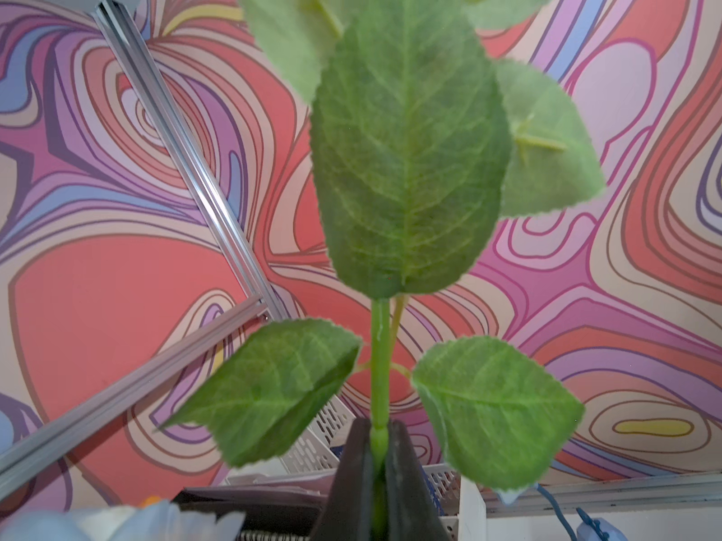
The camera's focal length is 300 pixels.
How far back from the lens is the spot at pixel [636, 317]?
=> 38.8 cm
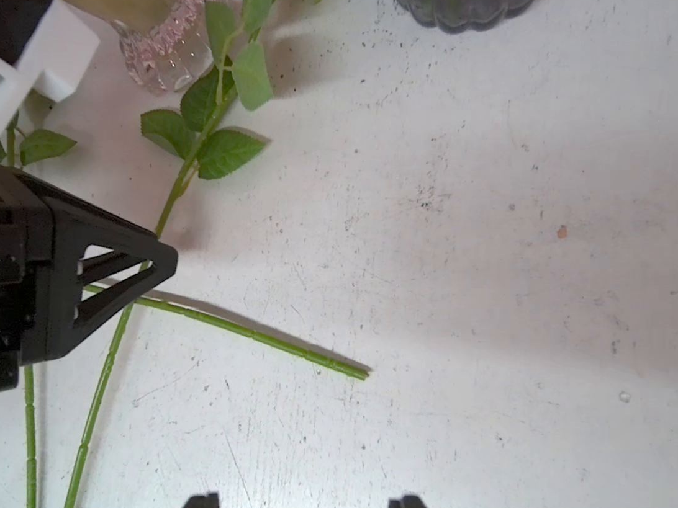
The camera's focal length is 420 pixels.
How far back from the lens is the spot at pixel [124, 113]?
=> 31.9 cm
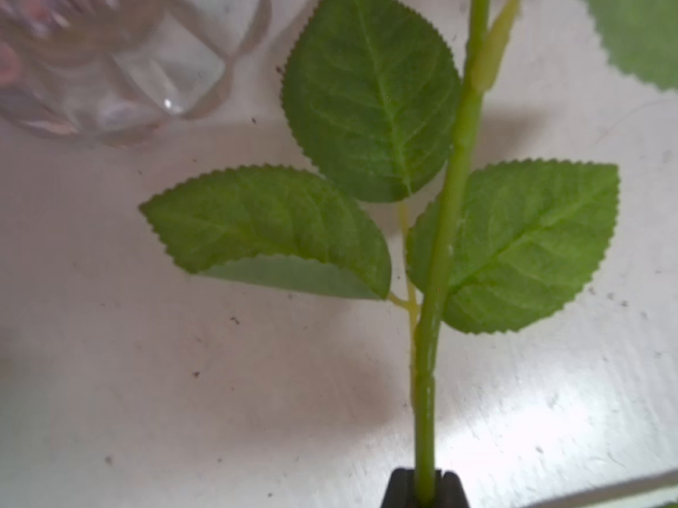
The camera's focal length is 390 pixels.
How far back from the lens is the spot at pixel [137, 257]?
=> 12.2 cm
